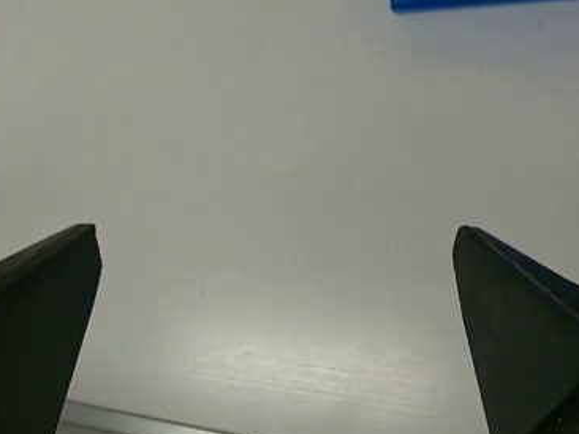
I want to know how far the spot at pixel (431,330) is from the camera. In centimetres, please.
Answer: 47.1 centimetres
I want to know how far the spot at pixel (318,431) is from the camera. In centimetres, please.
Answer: 47.9 centimetres
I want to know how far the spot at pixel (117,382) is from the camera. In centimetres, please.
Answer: 56.0 centimetres
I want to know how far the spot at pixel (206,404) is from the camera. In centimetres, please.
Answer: 52.1 centimetres
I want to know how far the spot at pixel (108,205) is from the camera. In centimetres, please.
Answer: 63.7 centimetres
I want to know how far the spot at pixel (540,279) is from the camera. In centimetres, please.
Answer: 10.7 centimetres
